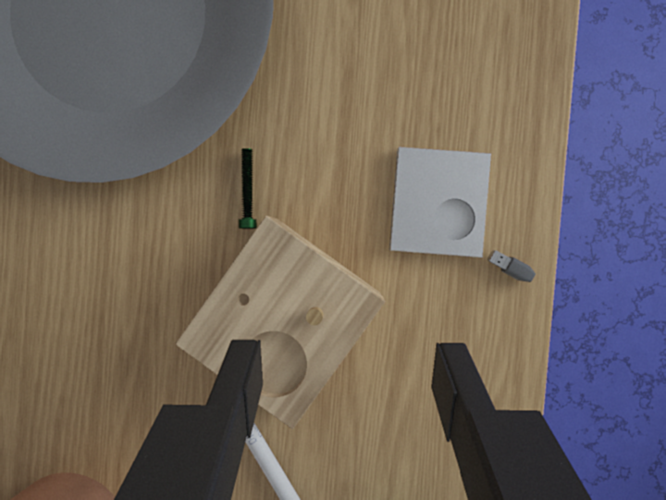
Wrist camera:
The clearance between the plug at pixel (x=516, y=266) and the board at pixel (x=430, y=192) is 0.5 centimeters.
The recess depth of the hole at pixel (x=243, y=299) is 0.4 centimeters.
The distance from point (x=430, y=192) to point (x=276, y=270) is 11.5 centimeters.
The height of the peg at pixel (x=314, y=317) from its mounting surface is 0.9 centimeters.
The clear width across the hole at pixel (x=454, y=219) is 2.7 centimeters.
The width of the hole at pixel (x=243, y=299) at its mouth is 0.7 centimeters.
